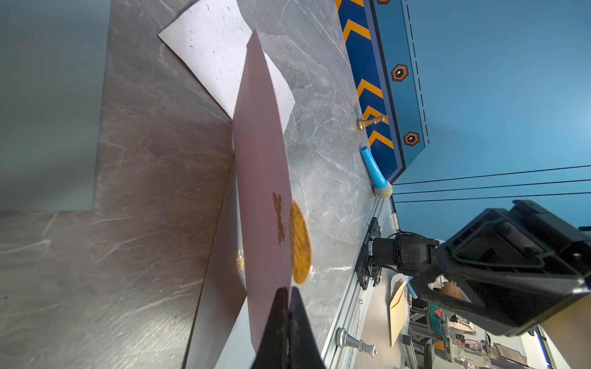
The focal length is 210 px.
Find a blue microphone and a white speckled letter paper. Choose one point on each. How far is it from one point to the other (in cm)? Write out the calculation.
Blue microphone: pixel (375, 172), depth ≈ 59.8 cm
White speckled letter paper: pixel (211, 48), depth ≈ 22.7 cm
Difference across the image ≈ 35.5 cm
Depth difference = 59.8 − 22.7 = 37.1 cm
Straight-line distance = √(difference across the image² + depth difference²) = √(35.5² + 37.1²) = 51.3 cm
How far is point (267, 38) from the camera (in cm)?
30.9
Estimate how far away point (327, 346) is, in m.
0.357
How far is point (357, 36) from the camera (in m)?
0.632
